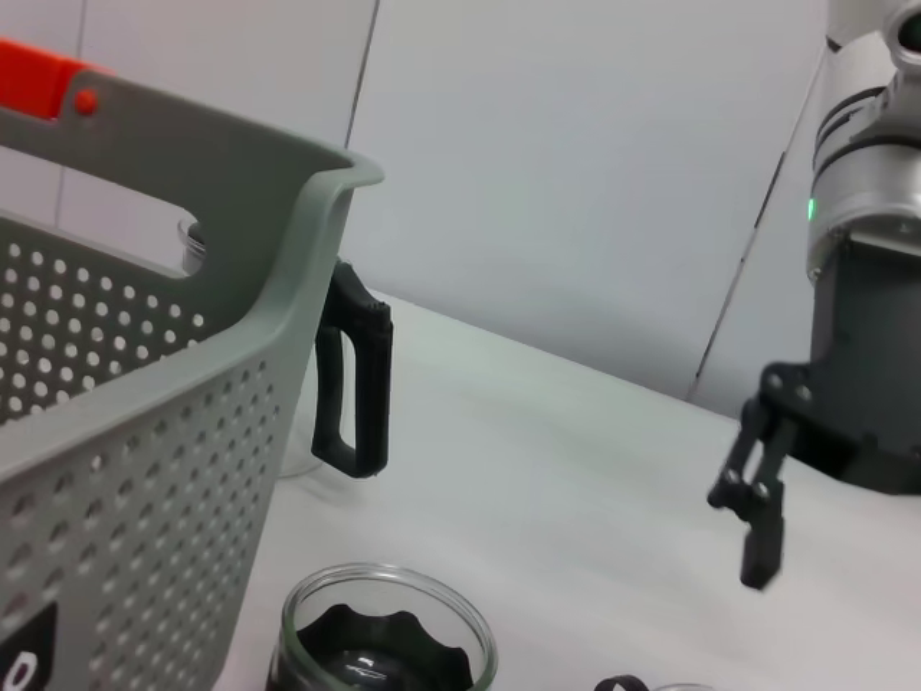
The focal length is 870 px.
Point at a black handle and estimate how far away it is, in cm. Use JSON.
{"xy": [353, 313], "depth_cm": 43.5}
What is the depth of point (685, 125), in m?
0.79
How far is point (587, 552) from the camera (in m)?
0.50
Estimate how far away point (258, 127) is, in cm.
30.2
